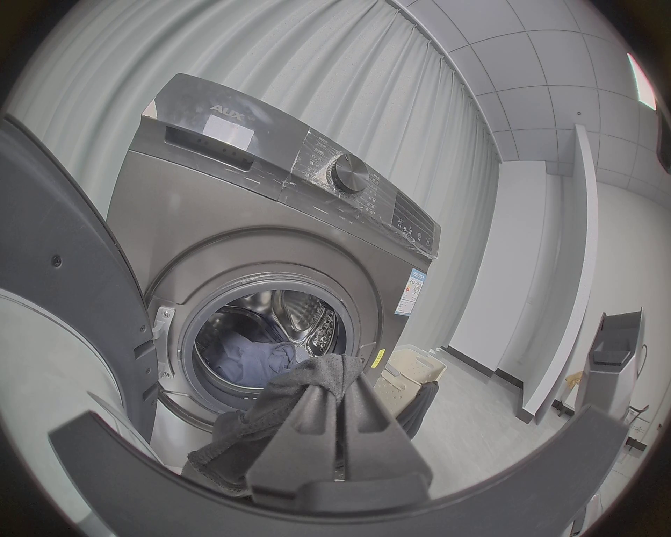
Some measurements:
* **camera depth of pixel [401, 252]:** 35.4 cm
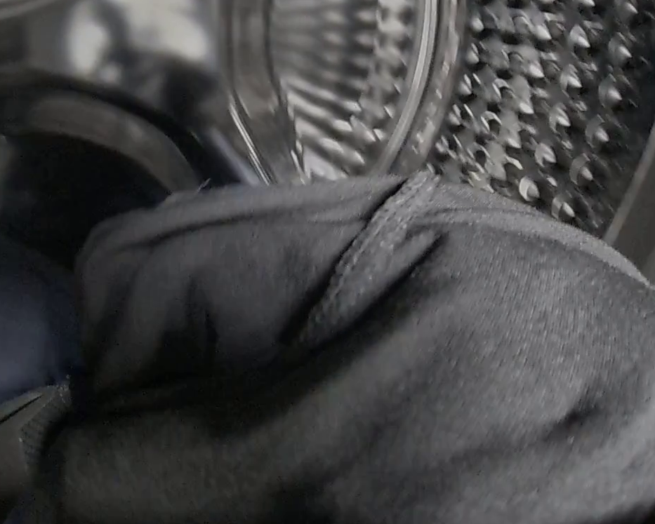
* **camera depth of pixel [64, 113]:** 15.1 cm
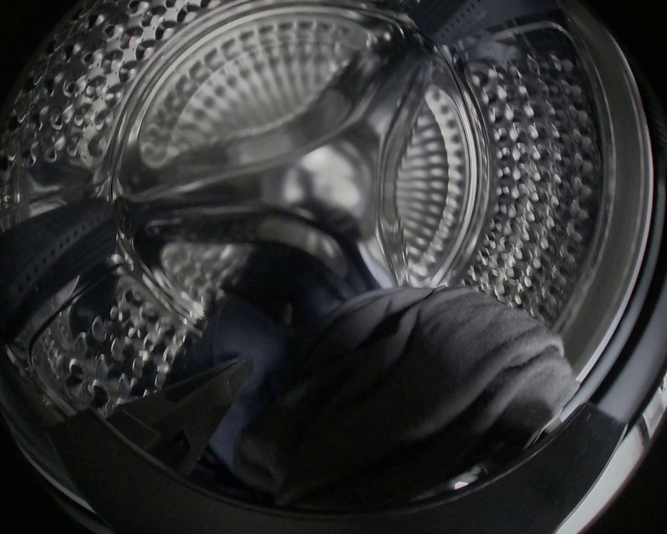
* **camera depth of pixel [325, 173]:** 15.8 cm
